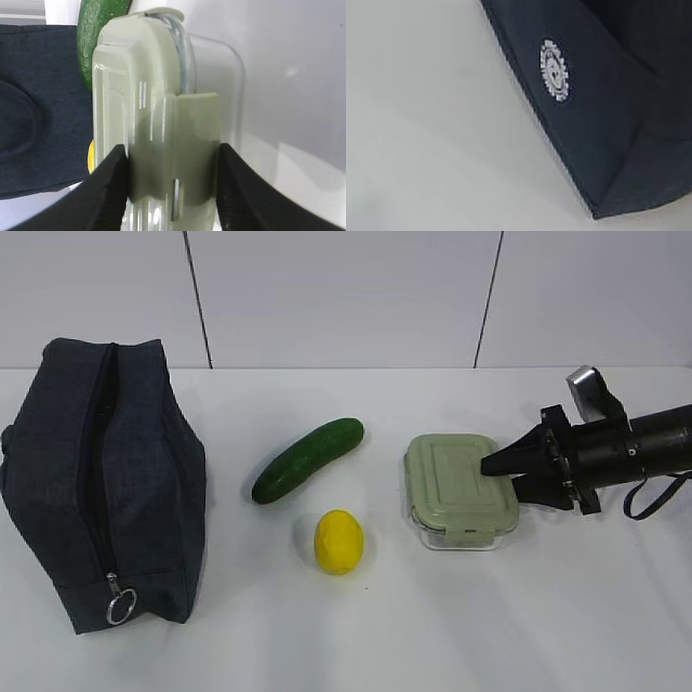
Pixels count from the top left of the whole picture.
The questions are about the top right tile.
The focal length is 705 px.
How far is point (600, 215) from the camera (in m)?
0.373
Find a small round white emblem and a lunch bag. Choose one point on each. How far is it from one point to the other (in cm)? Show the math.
Small round white emblem: pixel (554, 69), depth ≈ 36.4 cm
Lunch bag: pixel (655, 5), depth ≈ 26.6 cm
Offset in the image plane ≈ 3.2 cm
Depth offset = 36.4 - 26.6 = 9.8 cm
Total distance = √(offset in the image plane² + depth offset²) = √(3.2² + 9.8²) = 10.3 cm
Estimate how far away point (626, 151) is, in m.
0.322
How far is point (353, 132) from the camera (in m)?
0.397
